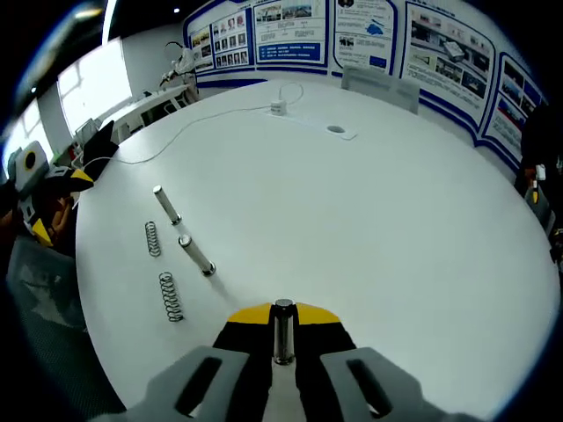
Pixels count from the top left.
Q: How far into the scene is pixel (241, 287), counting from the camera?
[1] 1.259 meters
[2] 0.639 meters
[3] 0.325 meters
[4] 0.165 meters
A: [4]
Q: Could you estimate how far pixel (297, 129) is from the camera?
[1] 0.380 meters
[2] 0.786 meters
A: [1]
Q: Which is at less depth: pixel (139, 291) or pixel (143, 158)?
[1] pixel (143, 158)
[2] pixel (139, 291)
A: [2]
